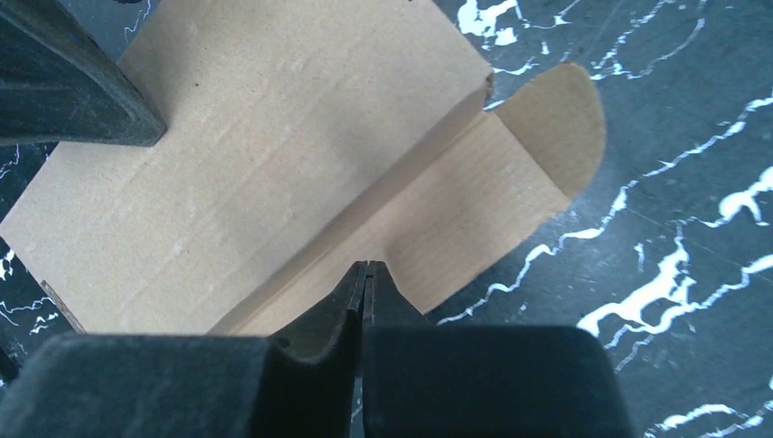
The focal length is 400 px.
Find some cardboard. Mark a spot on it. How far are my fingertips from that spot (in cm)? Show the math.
Where the fingertips would meet: at (366, 270), depth: about 14.9 cm
Cardboard: at (331, 160), depth: about 12.1 cm
Ahead = object depth - fingertip depth = 12.1 - 14.9 = -2.8 cm
Right of the fingertips: about -0.9 cm
Down from the fingertips: about -3.7 cm
Total distance = sqrt(ahead^2 + right^2 + down^2) = sqrt((-2.8)^2 + (-0.9)^2 + (-3.7)^2) = 4.7 cm
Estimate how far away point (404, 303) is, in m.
0.100
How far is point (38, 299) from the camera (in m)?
0.231
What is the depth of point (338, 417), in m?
0.063
